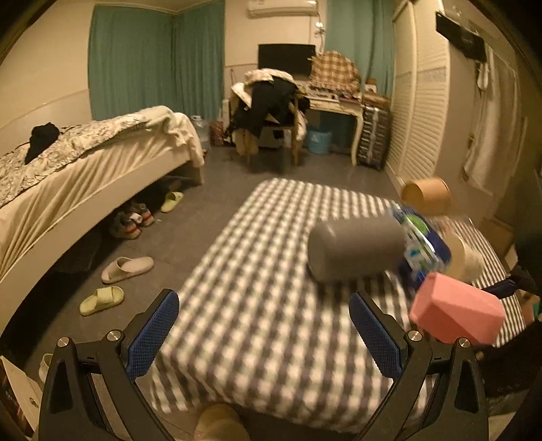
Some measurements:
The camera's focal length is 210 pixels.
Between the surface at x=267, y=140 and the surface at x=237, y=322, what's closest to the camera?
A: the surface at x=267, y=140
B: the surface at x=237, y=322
B

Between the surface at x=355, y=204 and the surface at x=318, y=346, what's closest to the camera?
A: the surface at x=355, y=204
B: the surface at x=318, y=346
B

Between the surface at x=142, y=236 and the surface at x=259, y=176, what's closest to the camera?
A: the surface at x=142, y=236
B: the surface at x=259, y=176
A

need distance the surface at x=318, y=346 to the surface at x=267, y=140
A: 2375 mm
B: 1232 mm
A

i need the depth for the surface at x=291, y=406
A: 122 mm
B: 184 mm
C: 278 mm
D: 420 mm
A

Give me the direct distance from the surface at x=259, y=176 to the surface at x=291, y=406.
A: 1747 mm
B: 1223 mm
A

